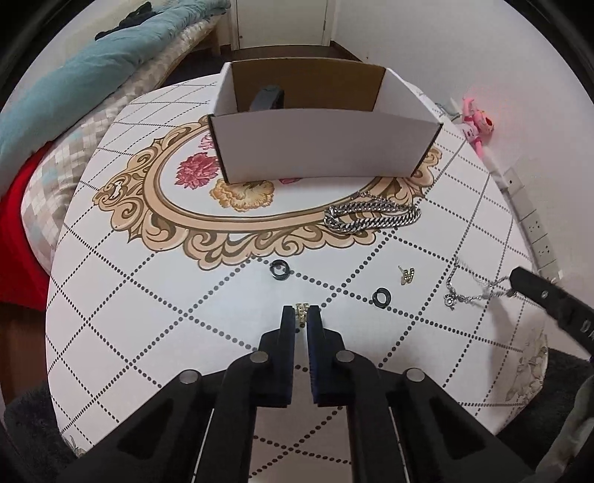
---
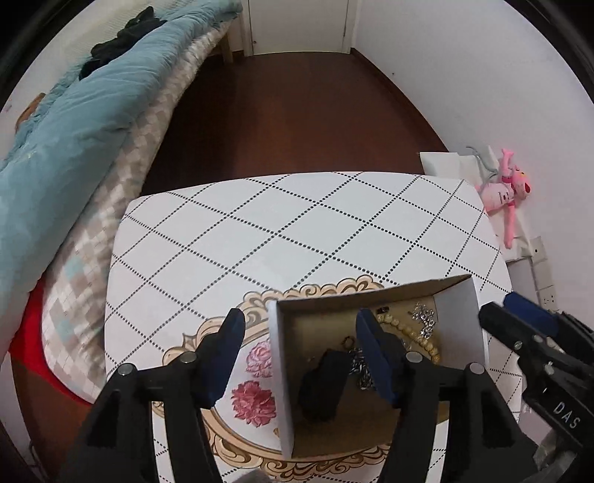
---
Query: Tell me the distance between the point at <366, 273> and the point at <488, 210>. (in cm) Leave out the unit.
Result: 66.8
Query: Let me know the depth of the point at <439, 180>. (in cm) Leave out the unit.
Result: 28.8
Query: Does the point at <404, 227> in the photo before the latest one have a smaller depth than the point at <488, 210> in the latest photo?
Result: Yes.
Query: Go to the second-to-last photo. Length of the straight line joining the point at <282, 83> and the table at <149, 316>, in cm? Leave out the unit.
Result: 25.3
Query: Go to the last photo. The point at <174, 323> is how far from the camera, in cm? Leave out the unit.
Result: 20.7
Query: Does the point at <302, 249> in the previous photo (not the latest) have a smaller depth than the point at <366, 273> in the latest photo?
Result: Yes.
